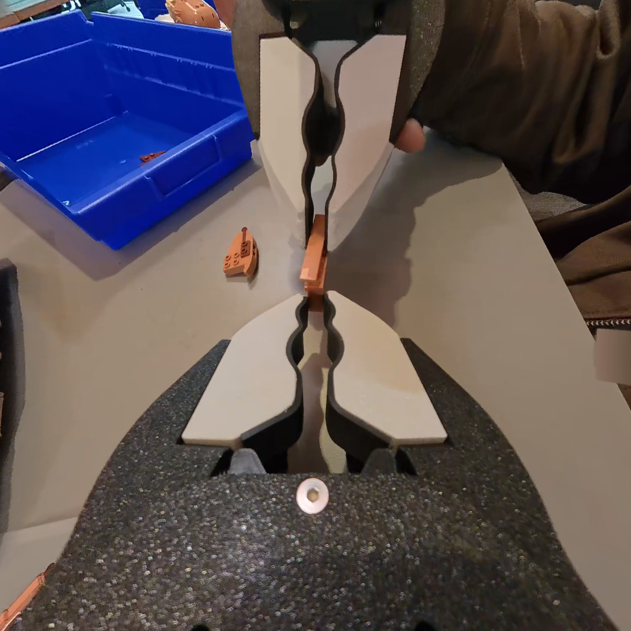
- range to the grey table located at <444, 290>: 20 centimeters.
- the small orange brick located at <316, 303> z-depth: 14 centimeters.
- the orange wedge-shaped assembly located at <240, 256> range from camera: 21 centimeters.
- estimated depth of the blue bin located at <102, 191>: 21 centimeters.
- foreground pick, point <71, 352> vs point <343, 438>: Point <343, 438>.
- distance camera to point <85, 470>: 15 centimeters.
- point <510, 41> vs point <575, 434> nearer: Point <575, 434>.
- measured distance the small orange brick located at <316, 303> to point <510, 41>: 28 centimeters.
